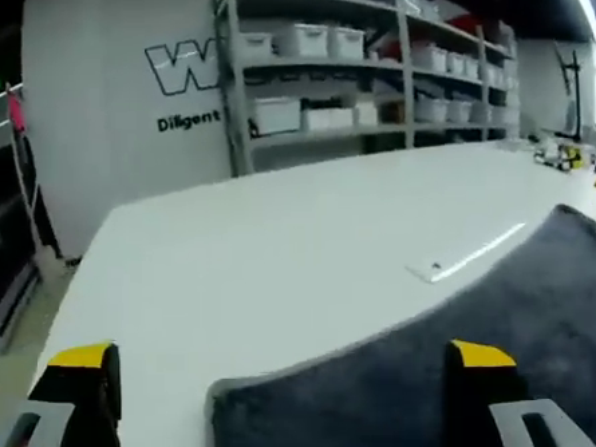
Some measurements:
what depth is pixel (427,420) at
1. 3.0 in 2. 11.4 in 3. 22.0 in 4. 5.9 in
4
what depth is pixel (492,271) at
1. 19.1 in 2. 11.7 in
2
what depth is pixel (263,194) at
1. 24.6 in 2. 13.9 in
1
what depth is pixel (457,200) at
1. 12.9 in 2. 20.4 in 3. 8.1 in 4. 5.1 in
2
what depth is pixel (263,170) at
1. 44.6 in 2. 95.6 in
2
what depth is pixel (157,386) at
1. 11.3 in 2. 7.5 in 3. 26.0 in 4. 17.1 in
2
